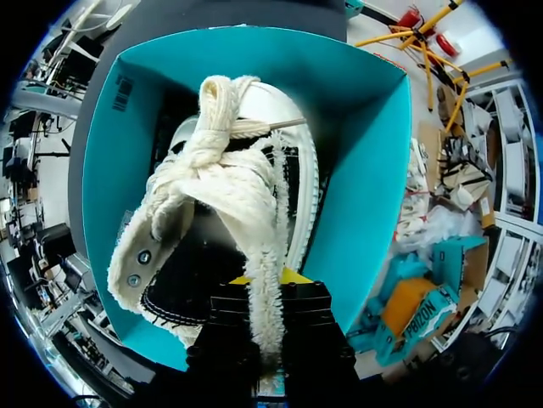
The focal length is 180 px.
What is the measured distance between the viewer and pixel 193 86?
0.190m

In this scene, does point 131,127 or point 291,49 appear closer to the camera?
point 291,49

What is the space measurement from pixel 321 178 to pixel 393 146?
12.4cm

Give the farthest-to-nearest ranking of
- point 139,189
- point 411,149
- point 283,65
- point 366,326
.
point 366,326
point 411,149
point 139,189
point 283,65

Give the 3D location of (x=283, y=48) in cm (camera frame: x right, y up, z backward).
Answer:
(0.9, 12.8, -10.9)

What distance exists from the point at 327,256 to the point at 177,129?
23.9 cm

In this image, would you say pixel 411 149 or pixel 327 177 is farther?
pixel 411 149

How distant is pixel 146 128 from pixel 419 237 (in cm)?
144.9

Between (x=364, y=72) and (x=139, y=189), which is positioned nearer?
(x=364, y=72)

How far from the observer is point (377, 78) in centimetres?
11.2

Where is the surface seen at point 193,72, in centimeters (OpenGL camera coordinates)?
(-9.2, 15.2, -15.5)

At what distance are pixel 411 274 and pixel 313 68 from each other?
4.392 ft

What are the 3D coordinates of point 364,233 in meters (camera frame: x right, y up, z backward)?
(0.078, -0.027, -0.138)

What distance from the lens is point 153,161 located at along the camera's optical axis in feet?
0.710

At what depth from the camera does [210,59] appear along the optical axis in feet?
0.423

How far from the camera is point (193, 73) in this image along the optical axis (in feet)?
0.513

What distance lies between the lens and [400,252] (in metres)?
0.961

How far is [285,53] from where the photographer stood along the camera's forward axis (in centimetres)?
11.5

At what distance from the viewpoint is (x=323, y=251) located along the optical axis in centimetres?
20.0

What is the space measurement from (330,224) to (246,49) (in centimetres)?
20.2

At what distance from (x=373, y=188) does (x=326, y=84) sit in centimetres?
11.7

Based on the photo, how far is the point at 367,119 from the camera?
6.02 inches

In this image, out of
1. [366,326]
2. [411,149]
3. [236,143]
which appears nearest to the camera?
[236,143]
